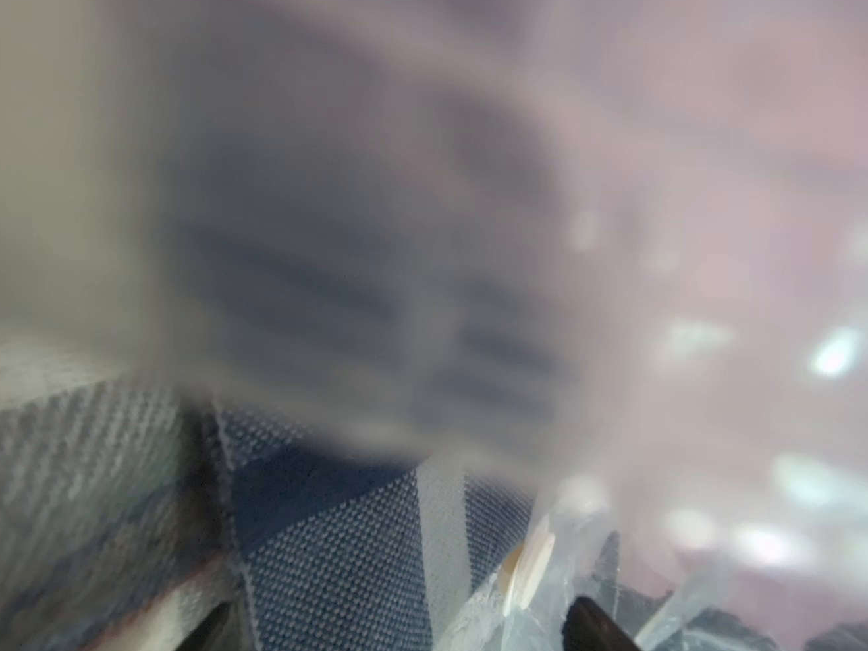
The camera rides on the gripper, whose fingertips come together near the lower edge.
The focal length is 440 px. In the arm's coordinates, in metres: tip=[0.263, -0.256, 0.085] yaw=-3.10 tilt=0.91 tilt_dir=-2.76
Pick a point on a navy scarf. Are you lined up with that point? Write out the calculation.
Navy scarf: at (341, 595)
Going straight down, the gripper lands at: (321, 564)
Error right in the image ~ 0.006 m
Error up in the image ~ -0.011 m
Image right, in the arm's axes = (cos(yaw), sin(yaw)) = (cos(-3.10), sin(-3.10)) = (-0.999, -0.042)
Image up, in the arm's axes = (-sin(yaw), cos(yaw)) = (0.042, -0.999)
Move = error right * image right + error up * image up = 0.006 * (-0.999, -0.042) + (-0.011) * (0.042, -0.999) = (-0.006, 0.011) m
Target = tip + move = (0.263, -0.256) + (-0.006, 0.011) = (0.257, -0.245) m
Distance to move = sqrt((-0.006)**2 + 0.011**2) = 0.013 m
Lined up (within 0.02 m)? 0.013 < 0.02, so yes
